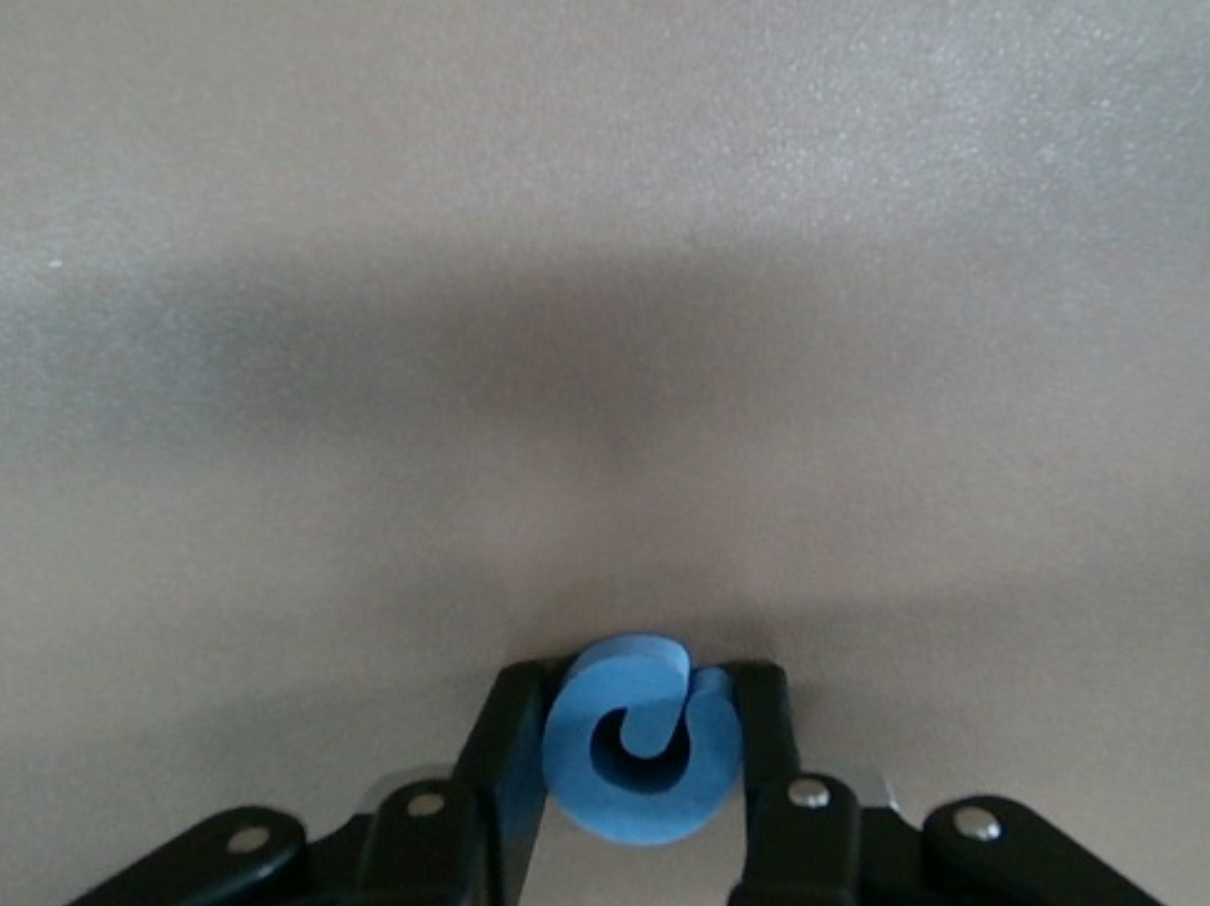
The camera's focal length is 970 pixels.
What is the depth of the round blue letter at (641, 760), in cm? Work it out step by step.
Real size: about 3.3 cm
Opposite edges: (641, 635), (641, 845)
Size in the image = 845 - 635 = 210 px
Depth = focal length * real size / size in the image = 970 * 3.3 / 210 = 15.2 cm
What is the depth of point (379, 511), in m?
0.151
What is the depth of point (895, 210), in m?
0.144
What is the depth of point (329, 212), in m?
0.144
